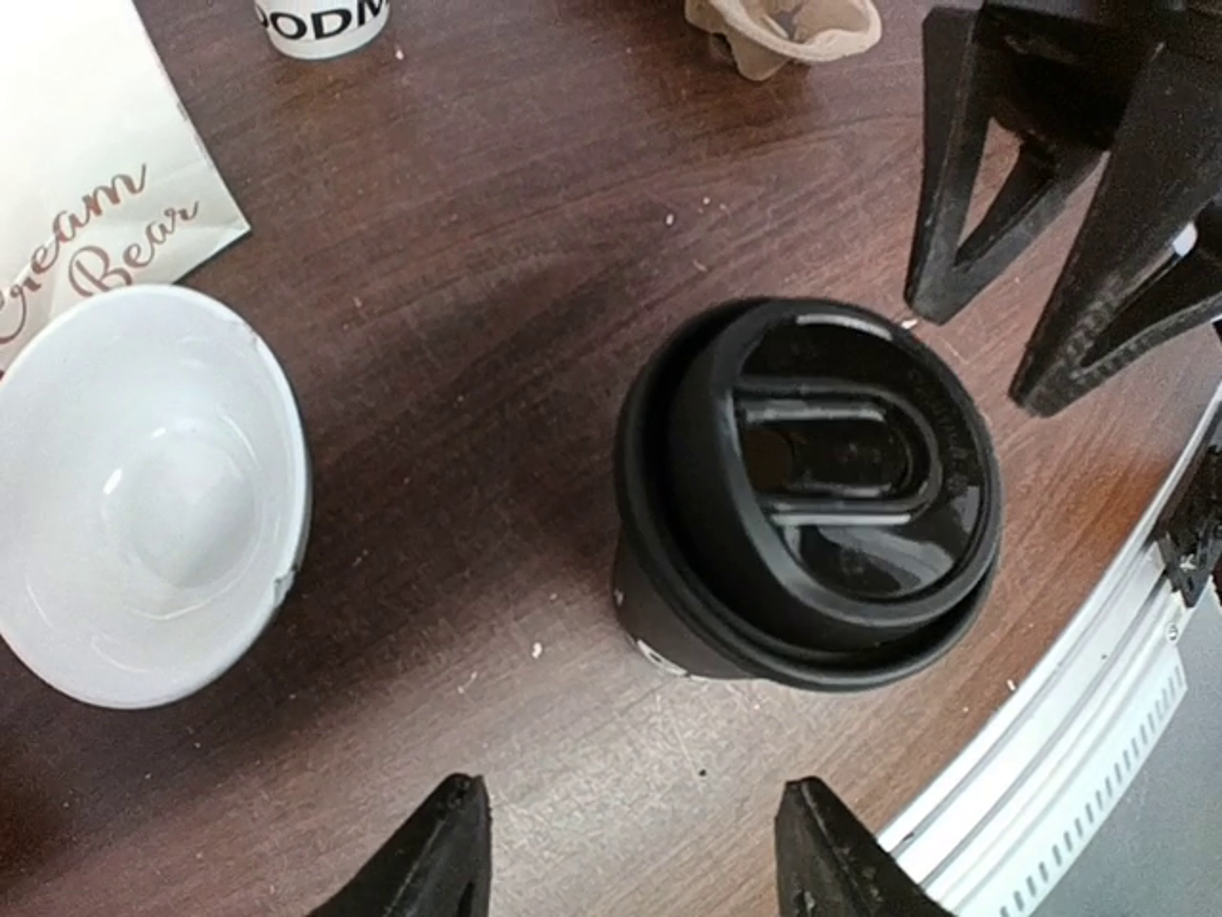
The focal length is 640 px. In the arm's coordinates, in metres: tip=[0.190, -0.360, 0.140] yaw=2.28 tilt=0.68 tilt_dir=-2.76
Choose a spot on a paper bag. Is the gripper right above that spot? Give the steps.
Paper bag: pixel (117, 199)
Spot straight below the gripper: (542, 703)
Offset right in the image ≈ -0.158 m
Offset up in the image ≈ 0.152 m
Image right, in the arm's axes = (cos(yaw), sin(yaw)) = (cos(2.28), sin(2.28)) = (-0.651, 0.759)
Image up, in the arm's axes = (-sin(yaw), cos(yaw)) = (-0.759, -0.651)
Move = offset right × image right + offset up × image up = -0.158 × (-0.651, 0.759) + 0.152 × (-0.759, -0.651) = (-0.013, -0.219) m
Target = tip + move = (0.190, -0.360) + (-0.013, -0.219) = (0.177, -0.579) m
Distance to move = √((-0.013)² + (-0.219)²) = 0.219 m
Lined up (within 0.02 m)? 0.219 ≥ 0.02, so no
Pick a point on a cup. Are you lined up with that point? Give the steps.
Cup: pixel (308, 29)
Spot straight below the gripper: (542, 703)
Offset right in the image ≈ -0.122 m
Offset up in the image ≈ 0.266 m
Image right, in the arm's axes = (cos(yaw), sin(yaw)) = (cos(2.28), sin(2.28)) = (-0.651, 0.759)
Image up, in the arm's axes = (-sin(yaw), cos(yaw)) = (-0.759, -0.651)
Move = offset right × image right + offset up × image up = -0.122 × (-0.651, 0.759) + 0.266 × (-0.759, -0.651) = (-0.122, -0.266) m
Target = tip + move = (0.190, -0.360) + (-0.122, -0.266) = (0.068, -0.626) m
Distance to move = √((-0.122)² + (-0.266)²) = 0.293 m
Lined up (within 0.02 m)? 0.293 ≥ 0.02, so no
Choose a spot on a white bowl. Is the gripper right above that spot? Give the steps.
White bowl: pixel (155, 463)
Spot straight below the gripper: (542, 703)
Offset right in the image ≈ -0.140 m
Offset up in the image ≈ 0.073 m
Image right, in the arm's axes = (cos(yaw), sin(yaw)) = (cos(2.28), sin(2.28)) = (-0.651, 0.759)
Image up, in the arm's axes = (-sin(yaw), cos(yaw)) = (-0.759, -0.651)
Move = offset right × image right + offset up × image up = -0.140 × (-0.651, 0.759) + 0.073 × (-0.759, -0.651) = (0.036, -0.154) m
Target = tip + move = (0.190, -0.360) + (0.036, -0.154) = (0.226, -0.514) m
Distance to move = √(0.036² + (-0.154)²) = 0.158 m
Lined up (within 0.02 m)? 0.158 ≥ 0.02, so no
